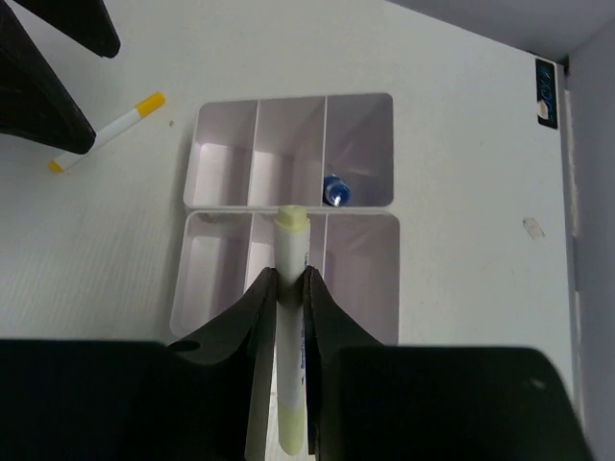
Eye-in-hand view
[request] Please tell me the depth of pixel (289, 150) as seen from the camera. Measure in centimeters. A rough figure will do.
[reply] 38 cm, roughly.
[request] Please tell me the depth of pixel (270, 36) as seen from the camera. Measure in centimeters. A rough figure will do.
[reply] 43 cm, roughly.
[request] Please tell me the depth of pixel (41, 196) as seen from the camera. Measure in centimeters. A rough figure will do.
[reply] 33 cm, roughly.
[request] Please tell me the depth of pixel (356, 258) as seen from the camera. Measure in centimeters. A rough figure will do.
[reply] 31 cm, roughly.
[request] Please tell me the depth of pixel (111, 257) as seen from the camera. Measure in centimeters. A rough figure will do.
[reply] 33 cm, roughly.
